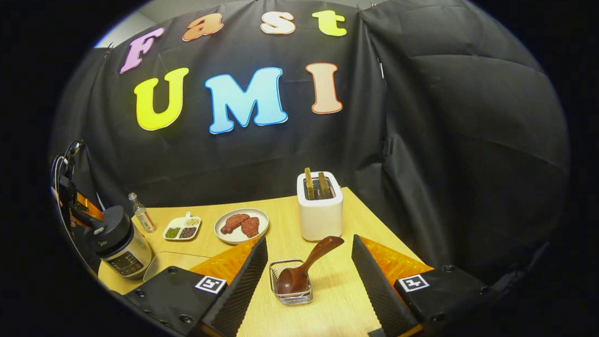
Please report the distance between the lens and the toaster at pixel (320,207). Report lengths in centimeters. Maybe 42.6 cm.
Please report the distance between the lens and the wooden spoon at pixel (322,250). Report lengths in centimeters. Maybe 24.9 cm.
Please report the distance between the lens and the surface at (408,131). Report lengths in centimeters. Maybe 73.8 cm.
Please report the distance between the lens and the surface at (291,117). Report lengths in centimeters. Maybe 77.9 cm.
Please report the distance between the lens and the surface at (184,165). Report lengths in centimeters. Maybe 70.9 cm.
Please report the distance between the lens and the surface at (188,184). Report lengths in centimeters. Maybe 73.6 cm.
